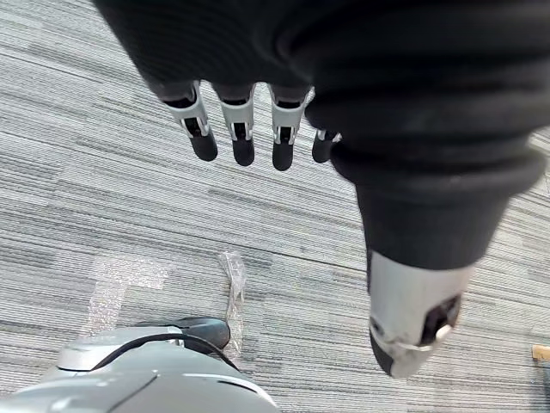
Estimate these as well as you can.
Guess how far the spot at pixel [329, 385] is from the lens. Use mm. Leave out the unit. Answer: 593
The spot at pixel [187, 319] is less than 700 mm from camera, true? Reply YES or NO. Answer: YES
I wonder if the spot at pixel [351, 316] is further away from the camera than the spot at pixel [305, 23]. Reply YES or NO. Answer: YES
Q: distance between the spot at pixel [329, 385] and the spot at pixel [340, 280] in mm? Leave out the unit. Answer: 235
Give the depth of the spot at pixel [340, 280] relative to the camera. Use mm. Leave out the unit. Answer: 662
